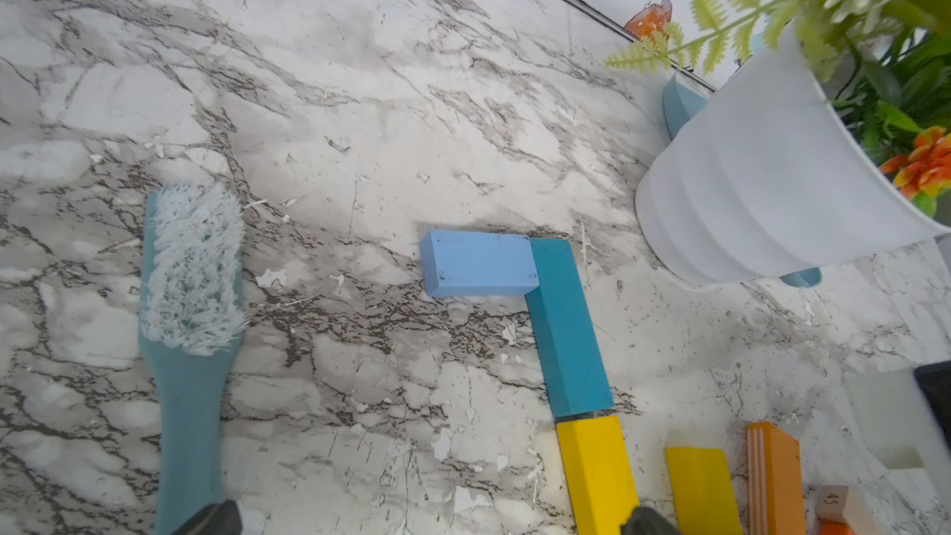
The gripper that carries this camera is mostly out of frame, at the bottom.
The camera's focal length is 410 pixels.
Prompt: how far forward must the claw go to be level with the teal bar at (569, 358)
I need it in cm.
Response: 10.8

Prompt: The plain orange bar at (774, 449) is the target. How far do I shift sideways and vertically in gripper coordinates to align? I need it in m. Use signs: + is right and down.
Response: (0.205, 0.097)

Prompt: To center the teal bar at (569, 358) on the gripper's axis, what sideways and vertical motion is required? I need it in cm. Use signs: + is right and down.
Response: (7.4, 3.4)

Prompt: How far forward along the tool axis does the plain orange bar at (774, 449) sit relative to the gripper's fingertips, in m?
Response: 0.111

